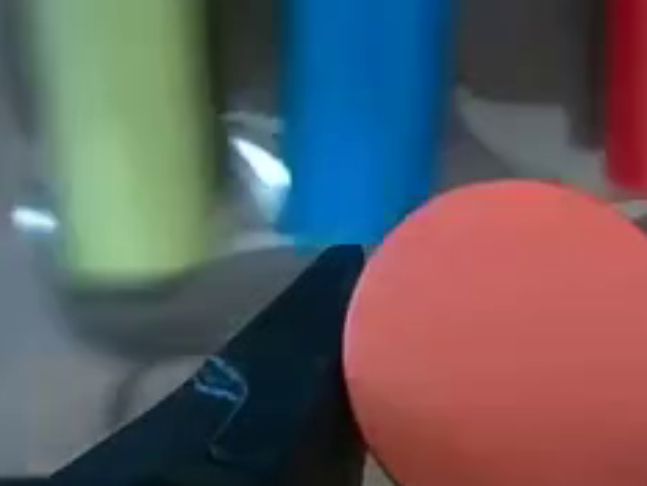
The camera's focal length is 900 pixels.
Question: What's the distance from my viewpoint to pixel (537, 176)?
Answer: 20 centimeters

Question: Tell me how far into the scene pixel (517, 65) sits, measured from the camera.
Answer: 19 centimeters

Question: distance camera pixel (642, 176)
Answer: 17 centimeters

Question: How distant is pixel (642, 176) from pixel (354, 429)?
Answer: 10 centimeters

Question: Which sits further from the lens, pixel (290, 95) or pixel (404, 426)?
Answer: Pixel (290, 95)

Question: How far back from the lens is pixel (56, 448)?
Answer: 22 centimeters

